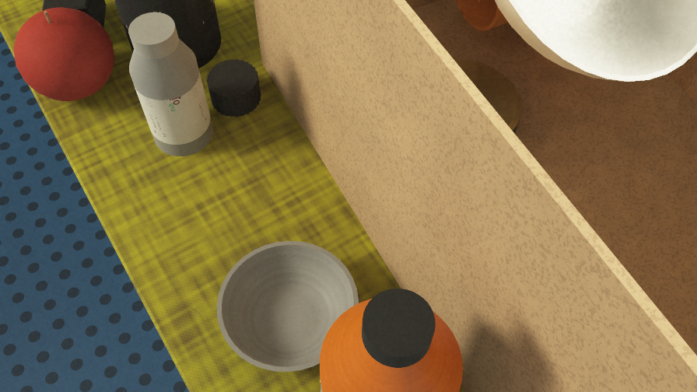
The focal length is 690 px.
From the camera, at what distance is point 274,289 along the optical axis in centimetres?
46.3

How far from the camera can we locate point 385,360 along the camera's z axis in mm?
281

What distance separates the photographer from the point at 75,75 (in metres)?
0.51

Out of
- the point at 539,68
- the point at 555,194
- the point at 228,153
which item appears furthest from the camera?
the point at 539,68

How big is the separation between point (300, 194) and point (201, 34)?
159mm

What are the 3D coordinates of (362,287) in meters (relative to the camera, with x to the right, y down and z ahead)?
(0.010, 0.062, 0.469)

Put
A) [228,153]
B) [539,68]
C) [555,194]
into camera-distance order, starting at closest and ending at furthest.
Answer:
[555,194], [228,153], [539,68]

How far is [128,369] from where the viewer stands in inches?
52.60

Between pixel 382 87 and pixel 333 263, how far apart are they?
141mm

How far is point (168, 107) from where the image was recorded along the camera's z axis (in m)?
0.48

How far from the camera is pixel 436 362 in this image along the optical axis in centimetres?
30.2

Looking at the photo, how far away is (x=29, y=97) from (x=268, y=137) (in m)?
1.39

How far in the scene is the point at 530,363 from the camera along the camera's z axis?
0.32 m

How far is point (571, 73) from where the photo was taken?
0.57 metres

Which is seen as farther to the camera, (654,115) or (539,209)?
(654,115)

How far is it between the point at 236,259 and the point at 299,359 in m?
0.09

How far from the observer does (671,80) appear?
0.57 m

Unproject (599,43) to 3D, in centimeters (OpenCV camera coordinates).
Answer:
(15.4, -9.3, 42.2)

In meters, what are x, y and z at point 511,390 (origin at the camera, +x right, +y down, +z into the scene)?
(0.085, 0.101, 0.358)

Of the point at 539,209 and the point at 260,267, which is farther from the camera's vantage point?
the point at 260,267

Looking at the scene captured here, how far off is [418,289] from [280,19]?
0.21 meters

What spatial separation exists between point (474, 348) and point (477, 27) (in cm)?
27.9

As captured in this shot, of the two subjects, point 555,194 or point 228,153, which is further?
point 228,153
